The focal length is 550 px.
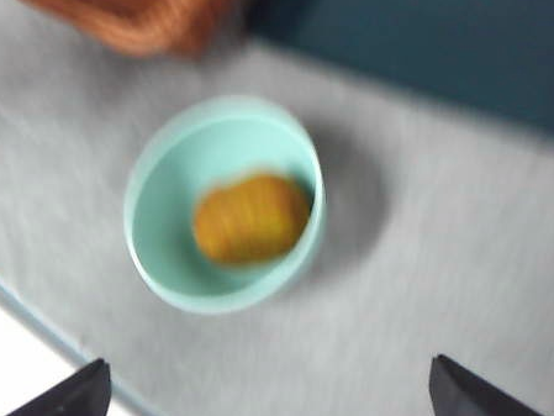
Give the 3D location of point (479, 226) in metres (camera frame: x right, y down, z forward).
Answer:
(0.111, 0.010, 0.306)

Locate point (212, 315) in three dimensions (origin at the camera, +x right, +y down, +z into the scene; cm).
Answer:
(-4.0, 6.8, 34.6)

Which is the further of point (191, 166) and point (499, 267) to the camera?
point (191, 166)

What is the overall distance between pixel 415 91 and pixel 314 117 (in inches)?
2.55

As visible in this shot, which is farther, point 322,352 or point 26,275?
point 26,275

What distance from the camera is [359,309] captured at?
315 mm

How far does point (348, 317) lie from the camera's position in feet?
1.035

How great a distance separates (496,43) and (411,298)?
157 millimetres

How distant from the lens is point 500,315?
0.288 m

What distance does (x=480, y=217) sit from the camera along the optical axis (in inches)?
12.11

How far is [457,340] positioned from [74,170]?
0.299 metres

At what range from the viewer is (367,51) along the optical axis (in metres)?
0.363

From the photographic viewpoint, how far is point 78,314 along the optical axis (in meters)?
0.382

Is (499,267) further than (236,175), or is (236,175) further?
(236,175)

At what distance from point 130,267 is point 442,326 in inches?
8.22

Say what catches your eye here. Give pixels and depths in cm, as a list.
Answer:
- bowl (163,220): 33.5 cm

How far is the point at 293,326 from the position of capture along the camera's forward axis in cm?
32.6

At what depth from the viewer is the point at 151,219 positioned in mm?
329
